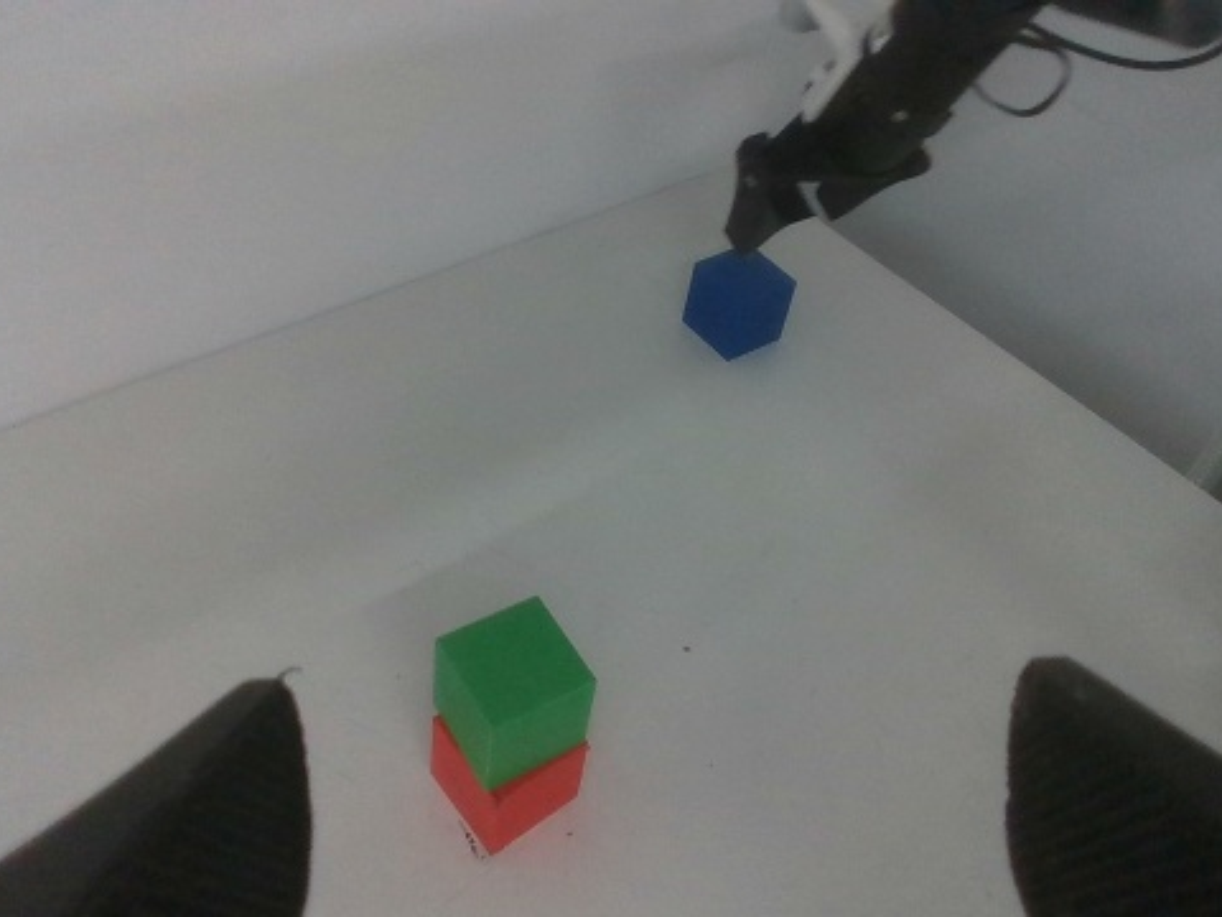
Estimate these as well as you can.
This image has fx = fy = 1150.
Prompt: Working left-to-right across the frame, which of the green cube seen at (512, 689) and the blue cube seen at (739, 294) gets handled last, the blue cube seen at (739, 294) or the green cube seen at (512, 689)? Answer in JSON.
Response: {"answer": "the blue cube"}

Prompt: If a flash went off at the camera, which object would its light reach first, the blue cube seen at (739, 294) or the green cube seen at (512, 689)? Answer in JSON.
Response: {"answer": "the green cube"}

